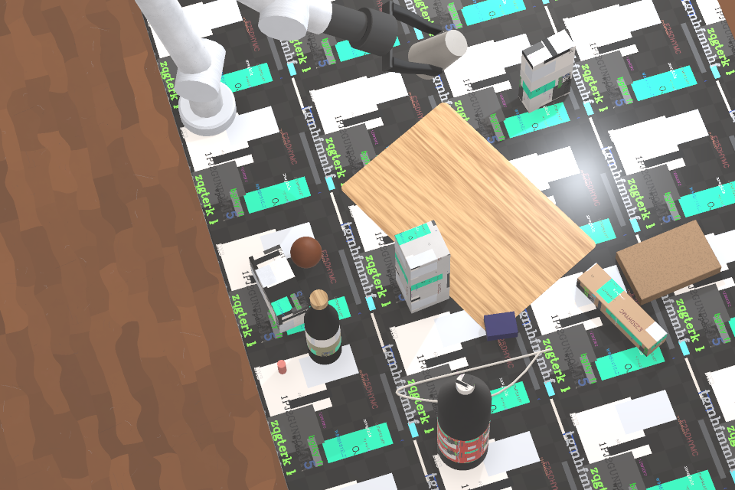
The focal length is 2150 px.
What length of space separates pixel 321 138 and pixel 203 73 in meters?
0.283

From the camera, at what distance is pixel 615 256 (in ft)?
12.596

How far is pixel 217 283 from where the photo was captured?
4.674 meters

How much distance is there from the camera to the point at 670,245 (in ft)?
12.548

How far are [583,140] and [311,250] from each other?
552 mm

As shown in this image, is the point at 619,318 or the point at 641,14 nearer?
the point at 619,318

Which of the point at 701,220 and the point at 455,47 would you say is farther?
the point at 701,220

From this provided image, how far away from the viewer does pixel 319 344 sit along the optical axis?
3692 mm

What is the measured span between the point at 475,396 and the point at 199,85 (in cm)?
78.7

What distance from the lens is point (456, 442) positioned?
3564 mm

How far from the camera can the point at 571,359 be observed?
3.769 meters

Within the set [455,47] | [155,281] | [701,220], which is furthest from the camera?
[155,281]

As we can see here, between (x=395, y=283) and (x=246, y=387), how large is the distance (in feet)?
2.724

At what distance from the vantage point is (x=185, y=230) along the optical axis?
15.510 ft

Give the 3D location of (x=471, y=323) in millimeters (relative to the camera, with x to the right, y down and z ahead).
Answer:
(183, 138, 3802)

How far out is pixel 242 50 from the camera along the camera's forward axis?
4041mm

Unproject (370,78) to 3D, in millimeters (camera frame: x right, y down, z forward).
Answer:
(6, -310, 4009)
